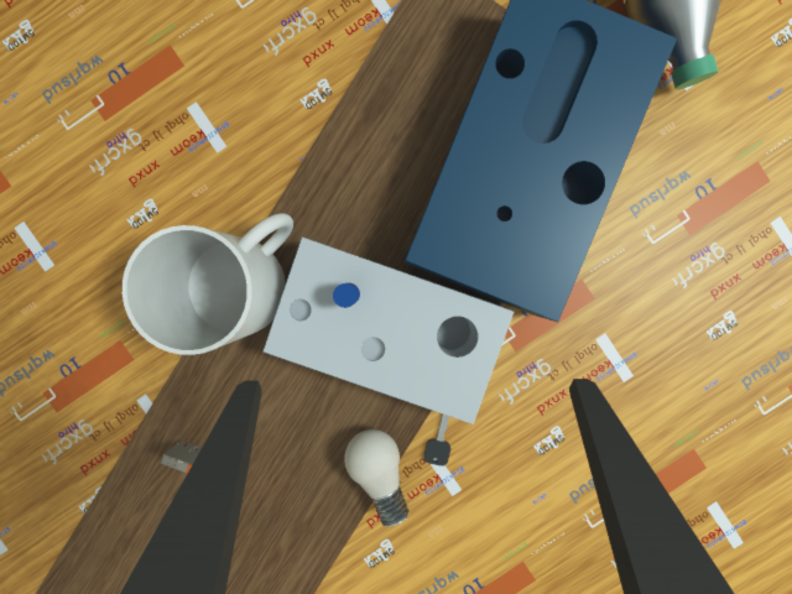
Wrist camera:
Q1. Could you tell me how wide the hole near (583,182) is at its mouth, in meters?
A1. 0.031

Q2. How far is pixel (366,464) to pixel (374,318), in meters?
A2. 0.115

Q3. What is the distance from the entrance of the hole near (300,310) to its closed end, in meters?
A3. 0.006

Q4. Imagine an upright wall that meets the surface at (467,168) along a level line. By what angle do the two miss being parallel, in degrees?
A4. 90

